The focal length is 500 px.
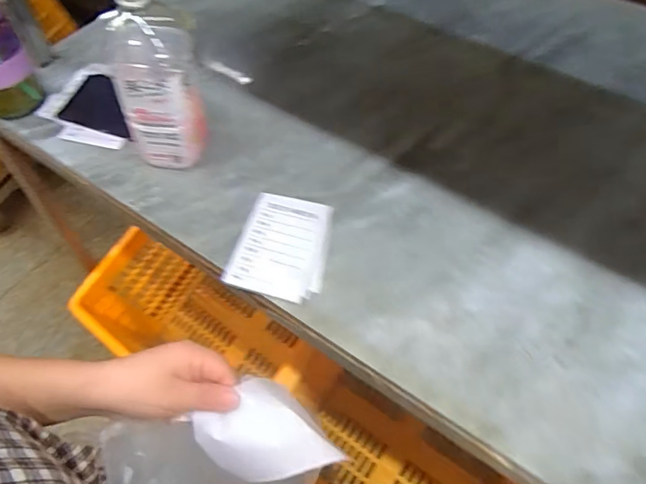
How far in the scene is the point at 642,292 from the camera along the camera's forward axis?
0.556 meters

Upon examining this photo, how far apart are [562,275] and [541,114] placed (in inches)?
9.13

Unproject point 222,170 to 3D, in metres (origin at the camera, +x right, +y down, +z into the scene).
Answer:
(-0.127, -0.091, 0.631)

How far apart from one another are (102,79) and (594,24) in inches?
30.39

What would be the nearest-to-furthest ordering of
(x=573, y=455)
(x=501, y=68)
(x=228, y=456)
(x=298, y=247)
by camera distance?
1. (x=228, y=456)
2. (x=573, y=455)
3. (x=298, y=247)
4. (x=501, y=68)

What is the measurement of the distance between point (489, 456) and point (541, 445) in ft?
0.148

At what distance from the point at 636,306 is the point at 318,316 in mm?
335

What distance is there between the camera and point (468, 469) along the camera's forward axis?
116.8 centimetres

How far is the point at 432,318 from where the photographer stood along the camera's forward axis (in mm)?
525

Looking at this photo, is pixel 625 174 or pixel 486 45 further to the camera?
pixel 486 45

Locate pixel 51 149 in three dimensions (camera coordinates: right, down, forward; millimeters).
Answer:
(-357, -122, 642)

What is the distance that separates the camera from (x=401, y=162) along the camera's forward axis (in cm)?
65.0

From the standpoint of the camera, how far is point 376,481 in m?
1.199

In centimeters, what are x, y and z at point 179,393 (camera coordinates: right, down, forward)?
(-11.4, 11.9, 39.3)

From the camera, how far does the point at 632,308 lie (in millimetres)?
546

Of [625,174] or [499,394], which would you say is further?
[625,174]

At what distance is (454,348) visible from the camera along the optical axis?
50.8cm

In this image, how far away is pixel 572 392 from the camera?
0.486 meters

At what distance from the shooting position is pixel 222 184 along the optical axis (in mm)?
619

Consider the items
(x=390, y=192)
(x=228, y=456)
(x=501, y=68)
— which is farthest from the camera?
(x=501, y=68)

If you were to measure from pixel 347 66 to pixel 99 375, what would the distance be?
581 millimetres

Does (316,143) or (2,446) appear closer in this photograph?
(2,446)

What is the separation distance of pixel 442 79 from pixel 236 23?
1.139 ft
